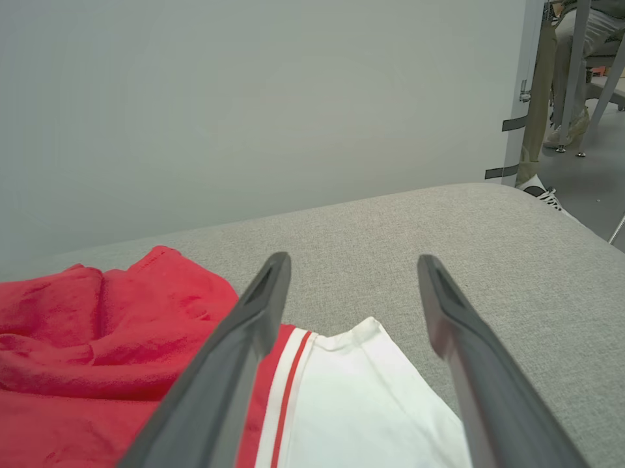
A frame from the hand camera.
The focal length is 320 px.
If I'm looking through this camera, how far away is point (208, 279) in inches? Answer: Point (208, 279) sits about 12.1 inches away.
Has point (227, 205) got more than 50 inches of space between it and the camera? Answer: No
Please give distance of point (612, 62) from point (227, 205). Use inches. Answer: They're about 64.5 inches apart.
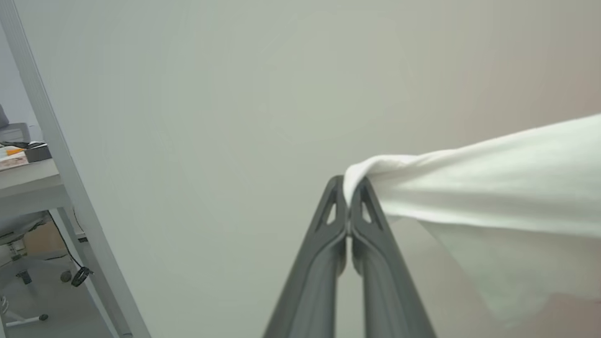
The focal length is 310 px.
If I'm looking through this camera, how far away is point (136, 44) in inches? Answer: Point (136, 44) sits about 12.2 inches away.
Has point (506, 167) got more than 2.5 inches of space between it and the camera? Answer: Yes
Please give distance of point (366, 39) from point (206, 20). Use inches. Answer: They're about 6.1 inches apart.
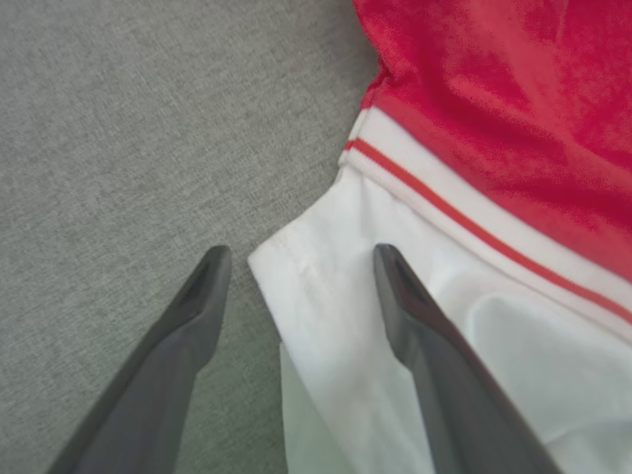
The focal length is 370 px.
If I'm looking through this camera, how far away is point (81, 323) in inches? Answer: Point (81, 323) sits about 4.4 inches away.
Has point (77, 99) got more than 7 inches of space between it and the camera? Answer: No
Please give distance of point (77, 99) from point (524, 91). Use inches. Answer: They're about 5.9 inches apart.
